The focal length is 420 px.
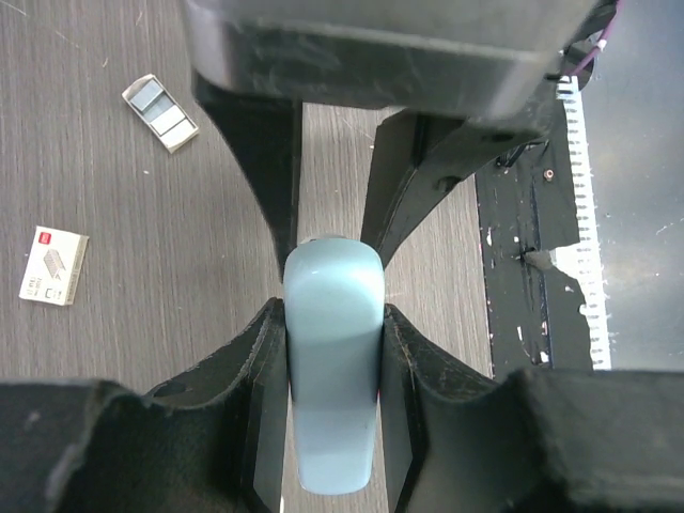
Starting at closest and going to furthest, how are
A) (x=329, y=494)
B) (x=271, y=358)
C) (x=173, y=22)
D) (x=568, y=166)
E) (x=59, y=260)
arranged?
(x=271, y=358), (x=329, y=494), (x=59, y=260), (x=173, y=22), (x=568, y=166)

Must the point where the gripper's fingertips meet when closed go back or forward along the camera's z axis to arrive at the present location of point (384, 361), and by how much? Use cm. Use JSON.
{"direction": "back", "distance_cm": 3.3}

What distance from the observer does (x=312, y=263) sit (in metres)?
0.112

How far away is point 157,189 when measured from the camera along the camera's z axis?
1.109 ft

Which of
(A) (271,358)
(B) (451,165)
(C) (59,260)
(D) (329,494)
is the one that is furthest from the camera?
(C) (59,260)

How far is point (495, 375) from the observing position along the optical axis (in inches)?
15.10

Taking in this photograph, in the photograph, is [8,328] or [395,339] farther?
[8,328]

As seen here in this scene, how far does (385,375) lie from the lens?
11.4 centimetres

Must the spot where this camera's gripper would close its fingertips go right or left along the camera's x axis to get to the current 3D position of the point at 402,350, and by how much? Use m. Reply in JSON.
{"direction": "right", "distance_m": 0.017}

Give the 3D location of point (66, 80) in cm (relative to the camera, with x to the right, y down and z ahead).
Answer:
(-22.0, -14.2, 33.1)

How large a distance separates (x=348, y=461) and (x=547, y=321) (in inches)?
12.49

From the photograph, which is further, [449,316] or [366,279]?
[449,316]

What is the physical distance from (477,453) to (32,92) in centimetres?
40.8

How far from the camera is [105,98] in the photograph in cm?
33.5

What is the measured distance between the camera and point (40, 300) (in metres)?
0.302

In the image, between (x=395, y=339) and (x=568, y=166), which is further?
(x=568, y=166)

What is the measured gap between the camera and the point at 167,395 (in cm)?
6.8

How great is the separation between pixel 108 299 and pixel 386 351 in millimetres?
289

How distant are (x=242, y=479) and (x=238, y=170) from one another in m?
0.311

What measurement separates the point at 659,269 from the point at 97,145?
0.539 meters

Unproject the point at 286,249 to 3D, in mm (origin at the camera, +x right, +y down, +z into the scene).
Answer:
(-22, -4, 164)

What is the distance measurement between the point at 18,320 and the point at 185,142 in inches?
7.25

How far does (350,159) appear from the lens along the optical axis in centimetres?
37.2

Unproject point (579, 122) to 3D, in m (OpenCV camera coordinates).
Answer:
(0.240, -0.138, 0.422)

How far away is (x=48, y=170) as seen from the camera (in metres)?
0.323

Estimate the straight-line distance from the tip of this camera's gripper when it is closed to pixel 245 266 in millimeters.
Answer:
213

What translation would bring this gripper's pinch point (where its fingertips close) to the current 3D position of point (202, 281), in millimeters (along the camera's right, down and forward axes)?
(-110, 0, 190)
